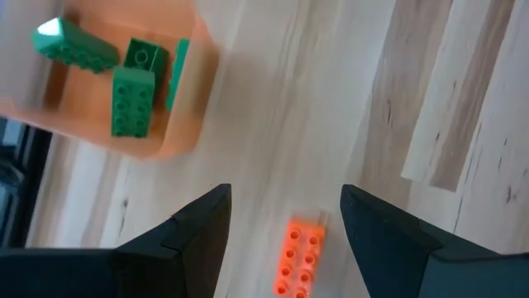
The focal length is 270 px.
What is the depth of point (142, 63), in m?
0.25
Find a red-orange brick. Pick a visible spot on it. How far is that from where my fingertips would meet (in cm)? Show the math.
Where the fingertips would meet: pixel (291, 198), depth ≈ 11.0 cm
Red-orange brick: pixel (299, 254), depth ≈ 22.5 cm
Forward = object depth - fingertip depth = 22.5 - 11.0 = 11.5 cm
Right of the fingertips ≈ 1.8 cm
Down from the fingertips ≈ 6.8 cm
Distance = √(forward² + right² + down²) = √(11.5² + 1.8² + 6.8²) = 13.5 cm
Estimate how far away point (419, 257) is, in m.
0.06
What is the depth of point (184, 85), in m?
0.20
